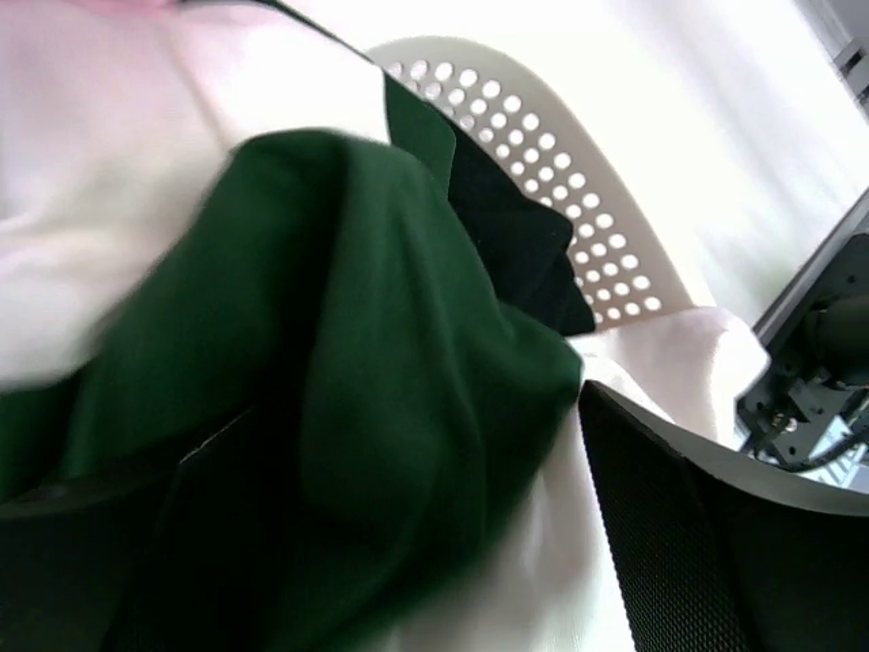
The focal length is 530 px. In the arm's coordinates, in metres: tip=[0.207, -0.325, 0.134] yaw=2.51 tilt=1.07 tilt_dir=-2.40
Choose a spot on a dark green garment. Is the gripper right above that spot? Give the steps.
Dark green garment: at (382, 340)
Going straight down, the gripper lands at: (432, 393)
Offset right in the image ≈ -0.023 m
Offset up in the image ≈ 0.009 m
Image right, in the arm's axes = (cos(yaw), sin(yaw)) = (cos(2.51), sin(2.51)) = (-0.807, 0.590)
Image up, in the arm's axes = (-sin(yaw), cos(yaw)) = (-0.590, -0.807)
Move = offset right * image right + offset up * image up = -0.023 * (-0.807, 0.590) + 0.009 * (-0.590, -0.807) = (0.013, -0.021) m
Target = tip + move = (0.207, -0.325) + (0.013, -0.021) = (0.220, -0.346) m
Length of the move = sqrt(0.013^2 + (-0.021)^2) = 0.025 m
Lined up (within 0.02 m)? 0.025 >= 0.02, so no
